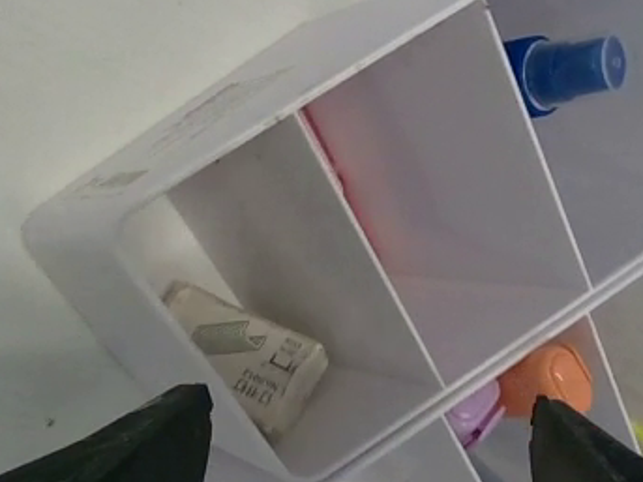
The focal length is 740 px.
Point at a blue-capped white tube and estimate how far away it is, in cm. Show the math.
Location: (565, 68)
Edge pixels: (516, 81), (621, 43)
Span in pixels = sqrt((621 - 516)^2 + (81 - 43)^2) = 112 px
Actual span: about 2.8 cm
Depth = focal length * actual span / span in pixels = 740 * 2.8 / 112 = 18.5 cm
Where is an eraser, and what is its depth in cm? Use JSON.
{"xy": [248, 359], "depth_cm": 22.8}
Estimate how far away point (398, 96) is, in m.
0.217
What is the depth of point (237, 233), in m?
0.229
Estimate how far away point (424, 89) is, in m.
0.208
